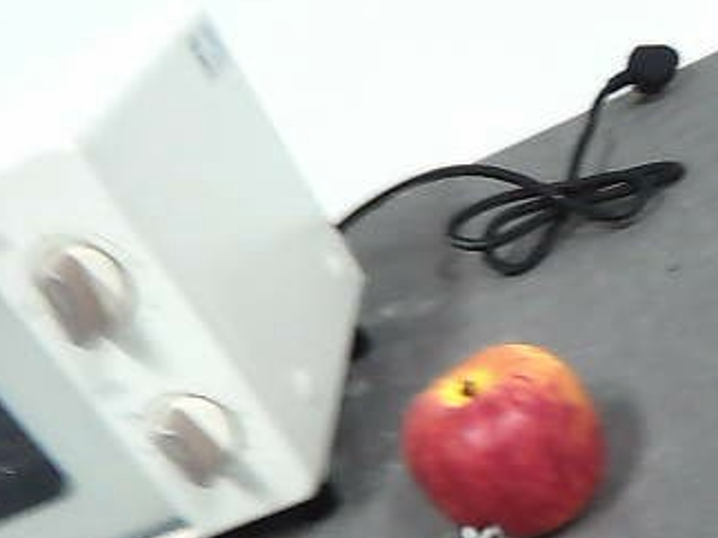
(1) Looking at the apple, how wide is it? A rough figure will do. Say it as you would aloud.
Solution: Seven centimetres
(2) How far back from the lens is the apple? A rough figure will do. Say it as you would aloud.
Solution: Thirty-six centimetres
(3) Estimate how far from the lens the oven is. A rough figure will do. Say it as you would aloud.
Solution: Forty centimetres
